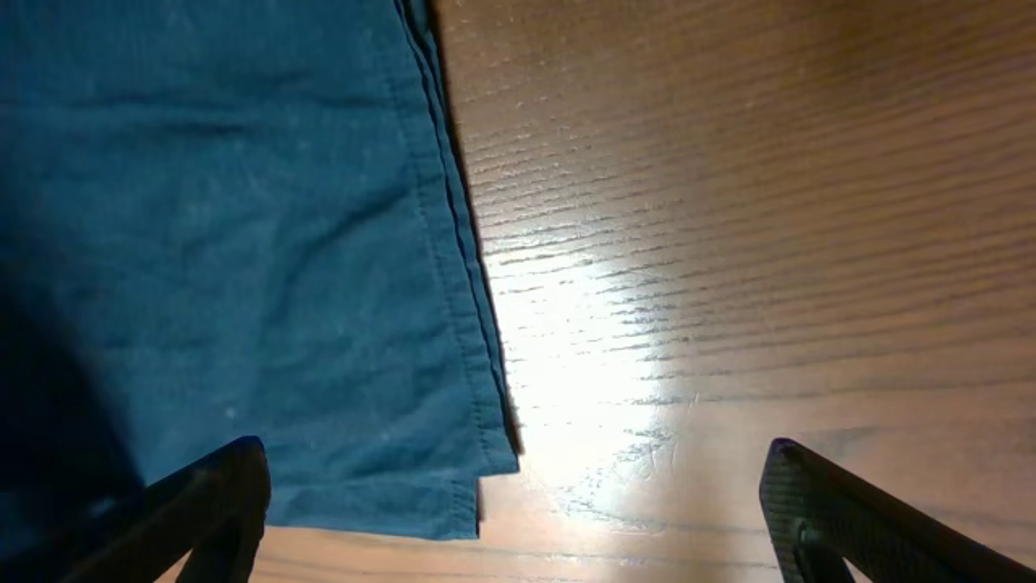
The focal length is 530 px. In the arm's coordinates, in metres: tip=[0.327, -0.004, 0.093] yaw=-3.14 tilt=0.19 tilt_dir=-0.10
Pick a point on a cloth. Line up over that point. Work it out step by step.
Cloth: at (243, 284)
Spot straight below the gripper: (569, 270)
Gap right in the image ~ -0.137 m
Gap up in the image ~ -0.018 m
Image right, in the arm's axes = (cos(yaw), sin(yaw)) = (cos(-3.14), sin(-3.14)) = (-1.000, -0.002)
Image up, in the arm's axes = (-sin(yaw), cos(yaw)) = (0.002, -1.000)
Move = gap right * image right + gap up * image up = -0.137 * (-1.000, -0.002) + (-0.018) * (0.002, -1.000) = (0.137, 0.018) m
Target = tip + move = (0.327, -0.004) + (0.137, 0.018) = (0.464, 0.014) m
Length of the move = sqrt(0.137**2 + 0.018**2) = 0.138 m
Lined up already (within 0.02 m)? 0.138 >= 0.02, so no
